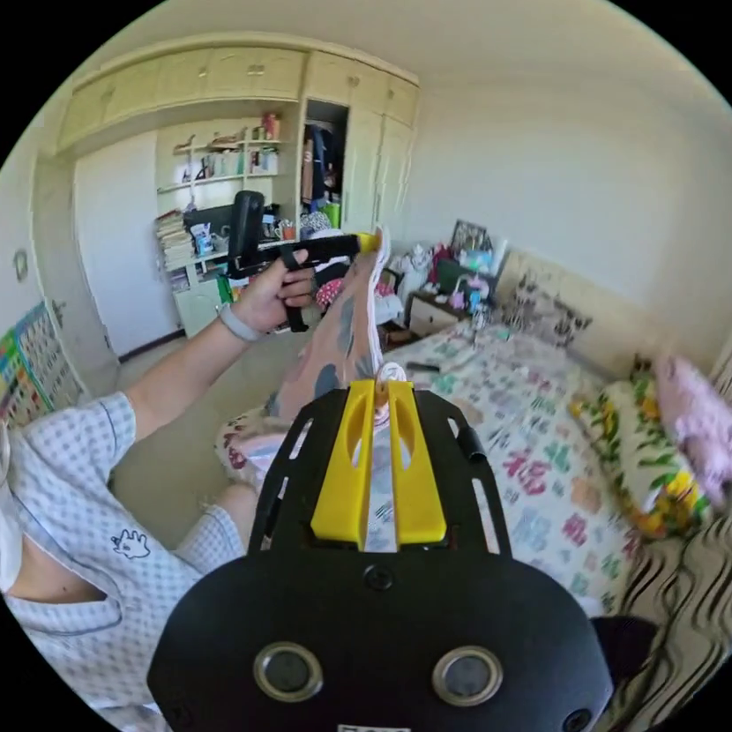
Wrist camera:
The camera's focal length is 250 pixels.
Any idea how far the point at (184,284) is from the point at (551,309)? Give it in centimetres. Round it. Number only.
353

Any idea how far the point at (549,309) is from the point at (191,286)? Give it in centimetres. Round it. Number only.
338

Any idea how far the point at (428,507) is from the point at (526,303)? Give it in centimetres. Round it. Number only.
235

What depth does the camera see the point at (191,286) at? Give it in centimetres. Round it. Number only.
215

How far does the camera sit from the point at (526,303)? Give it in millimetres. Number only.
1861

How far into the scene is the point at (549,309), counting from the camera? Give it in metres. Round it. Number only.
1.75

